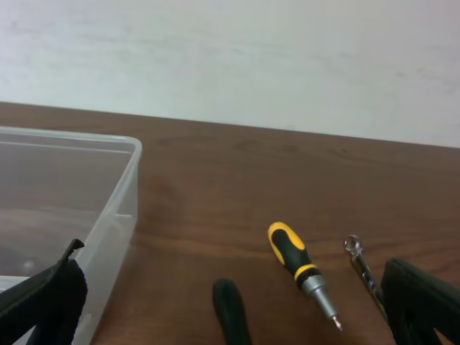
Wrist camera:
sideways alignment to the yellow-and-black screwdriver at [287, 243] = 2.2 inches to the right
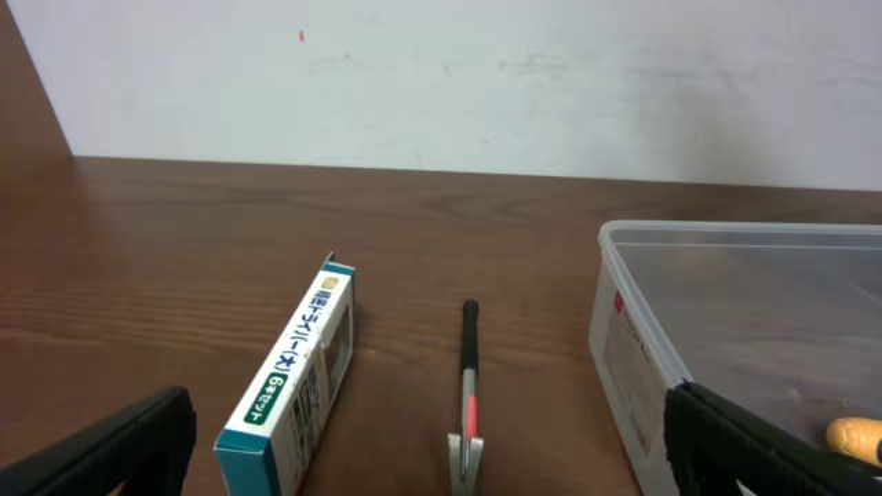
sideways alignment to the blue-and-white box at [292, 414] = 2.8 inches to the left
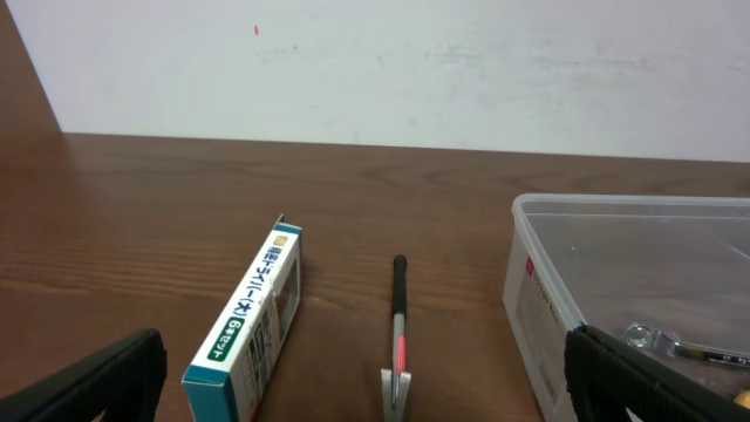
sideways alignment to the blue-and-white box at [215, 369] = 1.4 inches to the left
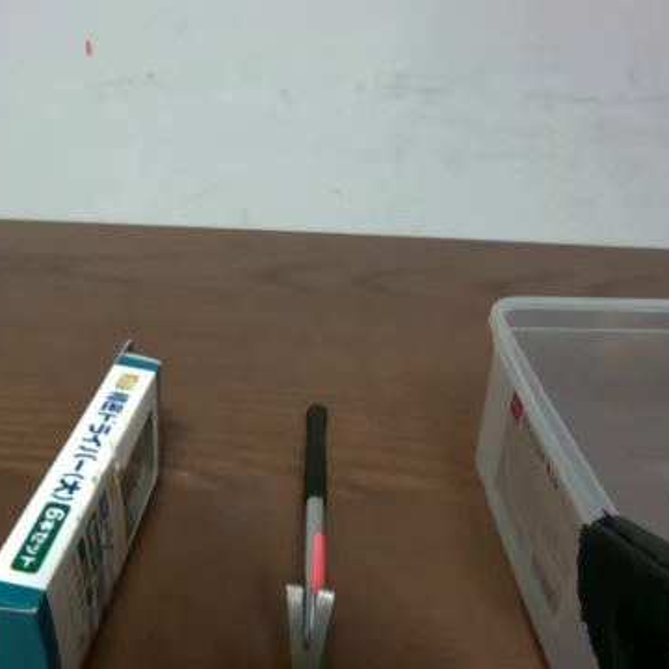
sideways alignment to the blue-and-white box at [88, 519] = 2.8 inches to the left
